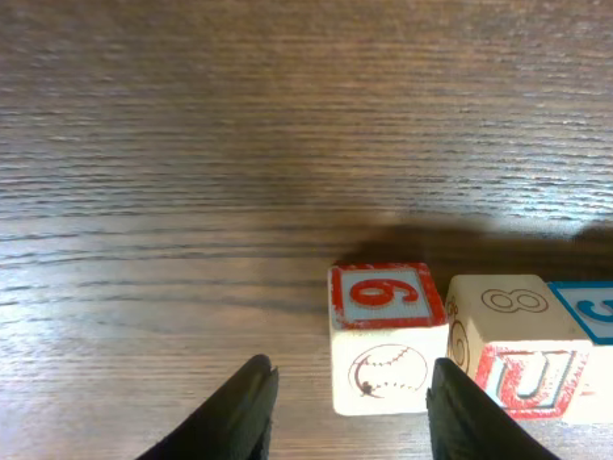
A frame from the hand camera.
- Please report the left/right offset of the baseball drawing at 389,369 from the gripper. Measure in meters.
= right by 0.010
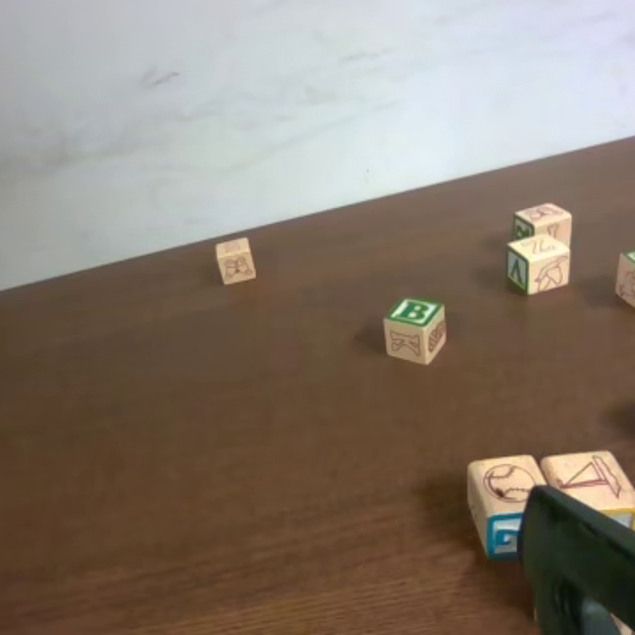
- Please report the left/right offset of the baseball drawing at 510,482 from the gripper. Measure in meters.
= right by 0.118
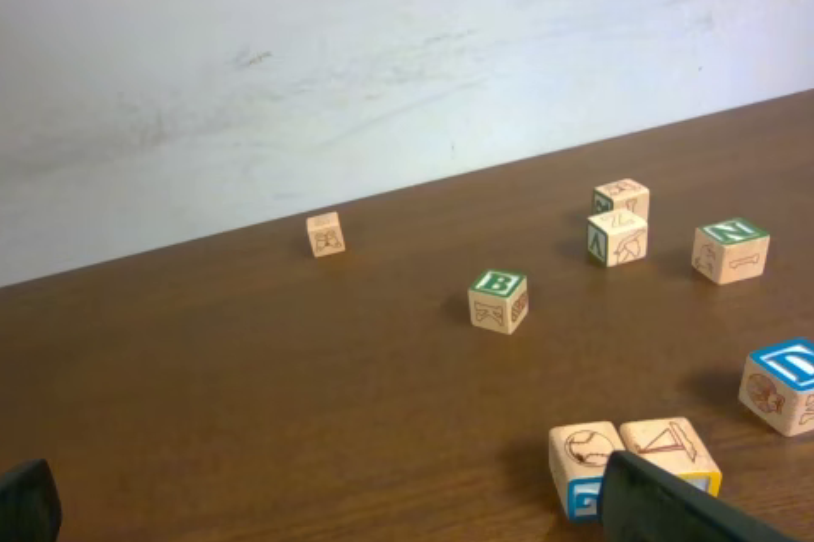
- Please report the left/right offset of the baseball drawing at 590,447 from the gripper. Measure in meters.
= right by 0.118
